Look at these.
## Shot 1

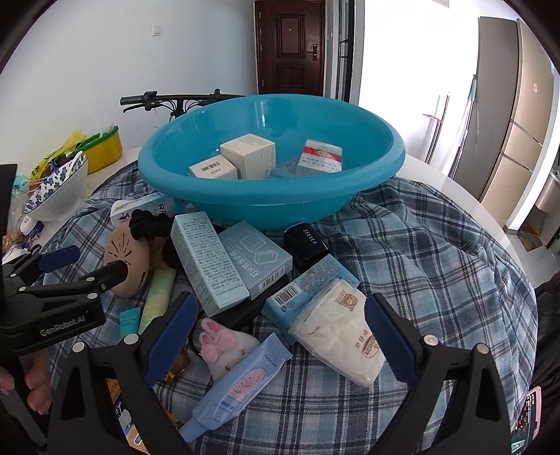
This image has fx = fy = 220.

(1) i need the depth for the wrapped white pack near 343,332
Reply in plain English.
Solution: About 0.132 m.
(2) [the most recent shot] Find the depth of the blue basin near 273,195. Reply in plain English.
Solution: It's 0.141 m away.
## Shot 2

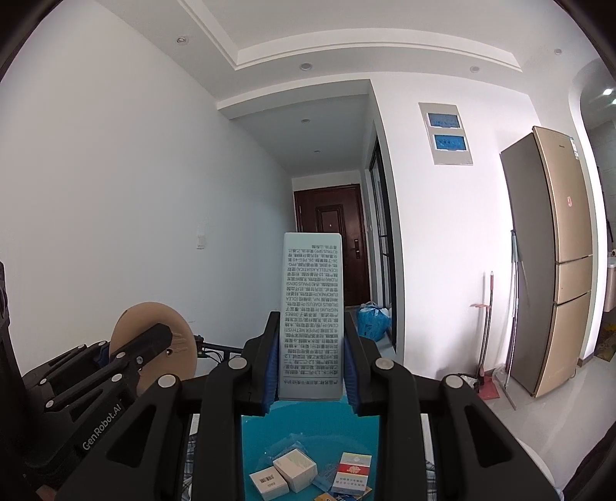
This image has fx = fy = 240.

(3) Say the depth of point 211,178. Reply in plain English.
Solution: Somewhere near 1.564 m.
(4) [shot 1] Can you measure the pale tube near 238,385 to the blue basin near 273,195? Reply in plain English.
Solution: Roughly 0.133 m in a straight line.
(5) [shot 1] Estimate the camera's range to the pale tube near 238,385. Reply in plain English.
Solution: I'd estimate 0.119 m.
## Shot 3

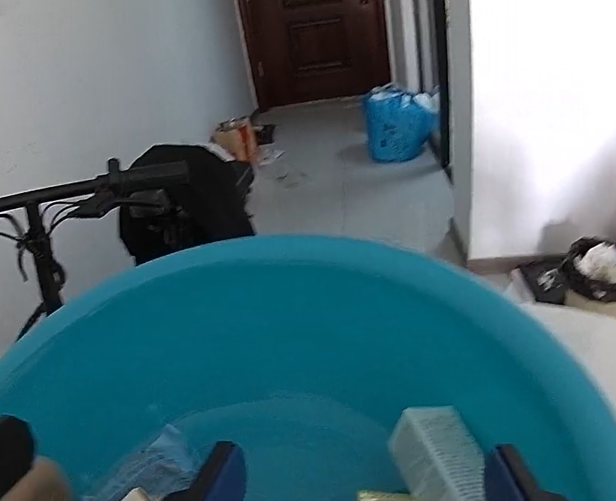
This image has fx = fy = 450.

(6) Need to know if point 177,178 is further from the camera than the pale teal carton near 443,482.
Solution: yes
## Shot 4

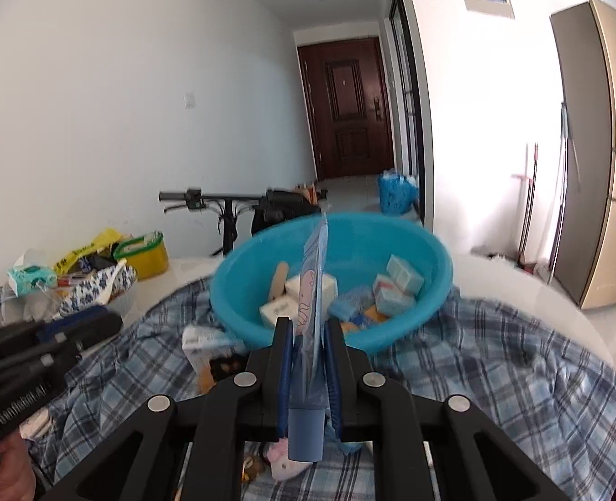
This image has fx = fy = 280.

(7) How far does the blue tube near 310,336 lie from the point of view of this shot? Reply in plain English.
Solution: Estimated at 0.103 m.
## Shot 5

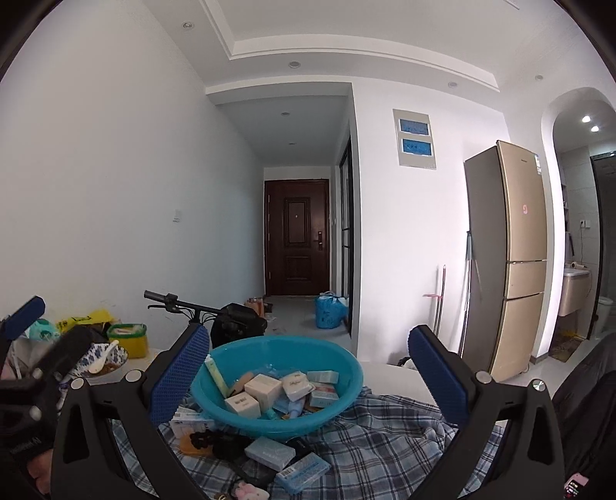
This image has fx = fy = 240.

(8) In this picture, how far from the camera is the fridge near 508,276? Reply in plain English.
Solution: That's 1.123 m.
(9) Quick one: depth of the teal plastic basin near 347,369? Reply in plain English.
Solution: Close to 0.460 m.
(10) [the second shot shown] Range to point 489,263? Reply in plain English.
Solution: Maybe 1.299 m.
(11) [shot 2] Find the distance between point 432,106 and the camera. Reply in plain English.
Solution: Roughly 1.291 m.
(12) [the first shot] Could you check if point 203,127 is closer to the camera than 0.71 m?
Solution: yes
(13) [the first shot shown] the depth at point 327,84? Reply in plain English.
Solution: Close to 2.765 m.
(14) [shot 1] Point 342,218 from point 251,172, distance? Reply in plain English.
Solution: Somewhere around 0.132 m.
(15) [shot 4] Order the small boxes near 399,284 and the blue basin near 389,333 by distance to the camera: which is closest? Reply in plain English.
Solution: The blue basin is in front.
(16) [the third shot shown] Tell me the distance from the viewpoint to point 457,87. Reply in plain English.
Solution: About 1.344 m.
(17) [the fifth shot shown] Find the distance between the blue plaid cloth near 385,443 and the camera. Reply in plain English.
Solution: The depth is 0.289 m.
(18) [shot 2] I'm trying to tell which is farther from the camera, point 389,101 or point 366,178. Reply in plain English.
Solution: My answer is point 366,178.
